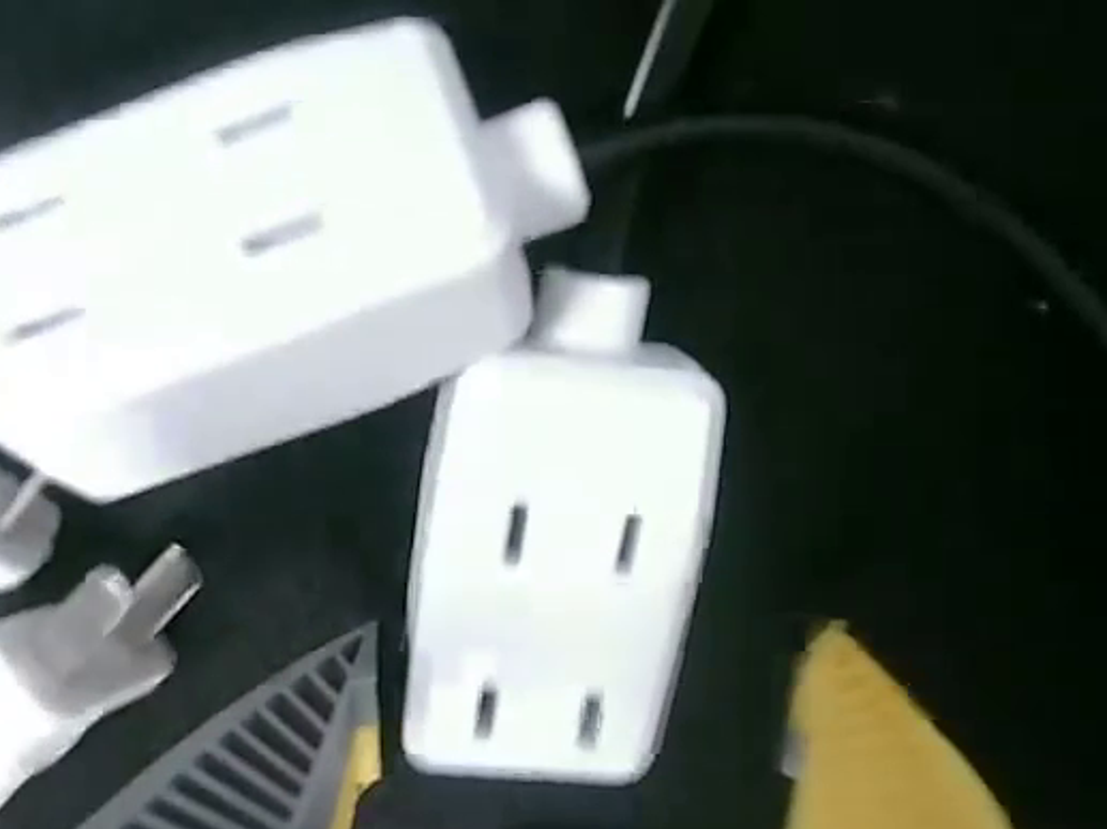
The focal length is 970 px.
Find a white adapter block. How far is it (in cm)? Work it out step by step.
Position in the image: (236, 262)
Endpoints: (199, 76), (321, 426)
Apparent size = sqrt((321 - 199)^2 + (426 - 76)^2) = 371 px
True size: about 3.3 cm
Depth = focal length * true size / apparent size = 970 * 3.3 / 371 = 8.6 cm
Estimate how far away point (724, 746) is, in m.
0.135
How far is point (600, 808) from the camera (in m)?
0.140
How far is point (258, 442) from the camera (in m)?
0.097
